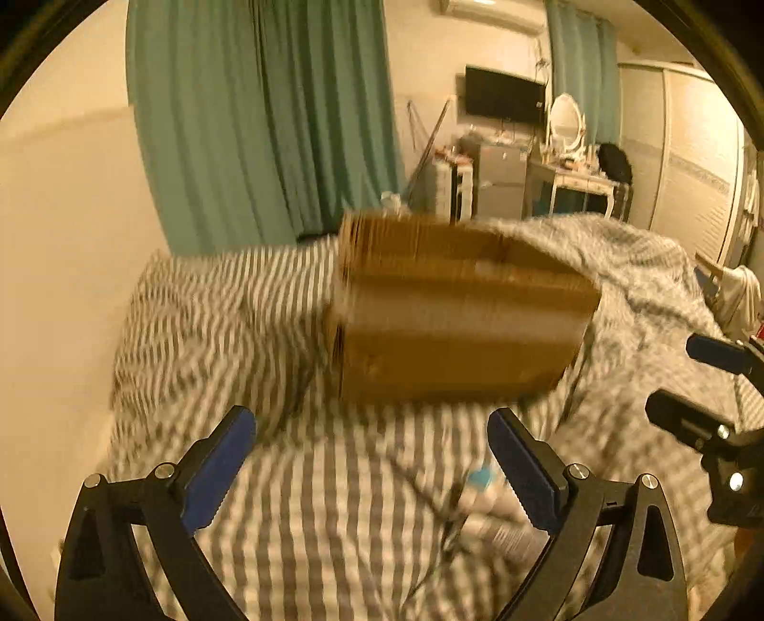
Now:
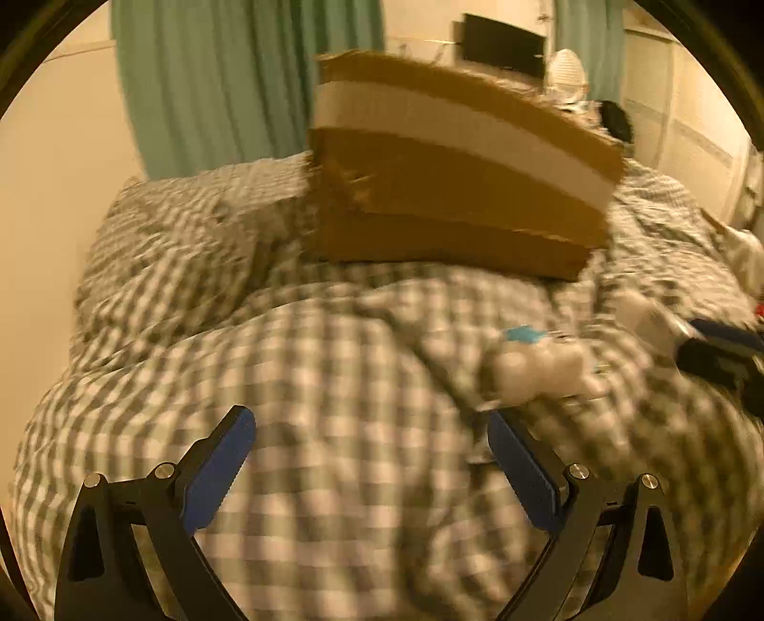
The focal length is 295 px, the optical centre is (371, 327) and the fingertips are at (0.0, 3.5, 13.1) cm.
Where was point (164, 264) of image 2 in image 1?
[211, 385]
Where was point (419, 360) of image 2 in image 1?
[412, 487]
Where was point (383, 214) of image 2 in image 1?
[389, 382]
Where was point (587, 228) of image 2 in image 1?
[558, 358]
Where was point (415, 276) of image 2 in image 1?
[412, 417]
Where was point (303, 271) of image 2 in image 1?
[330, 407]
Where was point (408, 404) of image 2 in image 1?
[403, 516]
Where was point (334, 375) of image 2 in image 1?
[355, 504]
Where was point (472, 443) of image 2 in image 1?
[444, 537]
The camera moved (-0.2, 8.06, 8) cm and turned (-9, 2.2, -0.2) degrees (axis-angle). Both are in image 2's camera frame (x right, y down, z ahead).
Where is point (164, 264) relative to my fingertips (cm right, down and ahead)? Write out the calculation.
In image 1: (211, 385)
Lens distortion: too large to triangulate
Depth by eye ≈ 22.6 cm
Right of the camera ≈ -19.8 cm
Down from the camera ≈ -6.1 cm
From the fingertips = (right, down, depth) - fingertips = (-19.8, -6.1, 22.6) - (0.0, 3.5, 13.1) = (-19.8, -9.6, 9.5) cm
Between the fingers? no
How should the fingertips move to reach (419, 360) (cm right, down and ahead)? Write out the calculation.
In image 1: (412, 487)
Lens distortion: too large to triangulate
Depth by eye ≈ 15.8 cm
Right of the camera = (x - centre x) × depth / focal length = (419 - 371) × 15.8 / 295 = 2.6 cm
Down from the camera = (y - centre y) × depth / focal length = (360 - 327) × 15.8 / 295 = 1.8 cm
From the fingertips = (right, down, depth) - fingertips = (2.6, 1.8, 15.8) - (0.0, 3.5, 13.1) = (2.6, -1.7, 2.7) cm
Between the fingers? no
